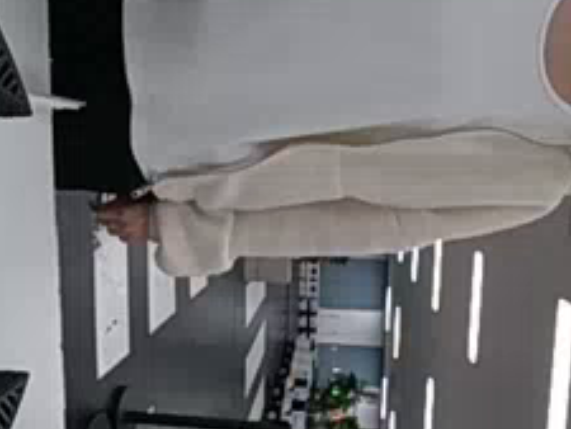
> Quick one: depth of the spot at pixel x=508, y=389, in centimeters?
511.1
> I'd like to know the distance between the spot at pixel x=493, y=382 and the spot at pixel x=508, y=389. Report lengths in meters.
0.454
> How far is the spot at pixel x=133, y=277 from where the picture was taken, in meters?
2.893
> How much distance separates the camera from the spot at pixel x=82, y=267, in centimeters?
229.3
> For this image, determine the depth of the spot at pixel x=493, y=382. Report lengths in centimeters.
555.9
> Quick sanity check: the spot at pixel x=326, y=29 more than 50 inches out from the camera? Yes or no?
No
